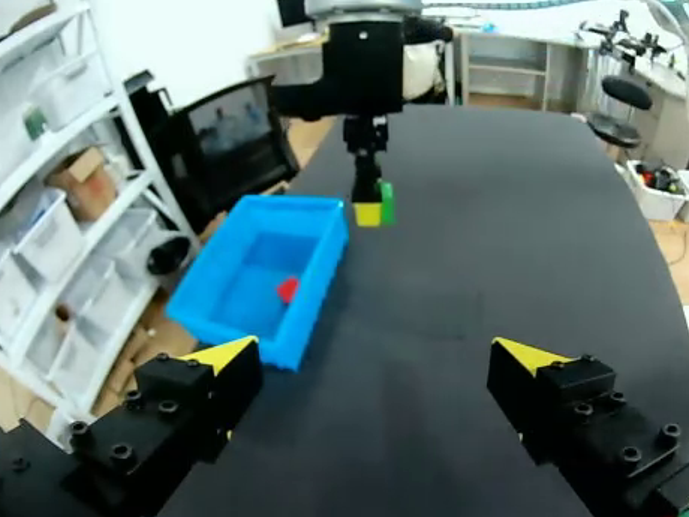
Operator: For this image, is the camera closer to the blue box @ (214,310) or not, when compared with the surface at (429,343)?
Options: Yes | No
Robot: No
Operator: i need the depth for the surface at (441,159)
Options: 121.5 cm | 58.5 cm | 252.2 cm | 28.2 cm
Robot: 58.5 cm
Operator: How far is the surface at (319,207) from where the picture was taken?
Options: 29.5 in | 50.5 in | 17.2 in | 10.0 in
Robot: 17.2 in
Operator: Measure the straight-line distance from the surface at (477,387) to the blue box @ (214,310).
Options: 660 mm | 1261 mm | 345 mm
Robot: 345 mm
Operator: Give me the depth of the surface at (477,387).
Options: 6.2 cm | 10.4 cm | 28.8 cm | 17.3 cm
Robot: 28.8 cm
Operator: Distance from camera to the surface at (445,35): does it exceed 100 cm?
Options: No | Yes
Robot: Yes
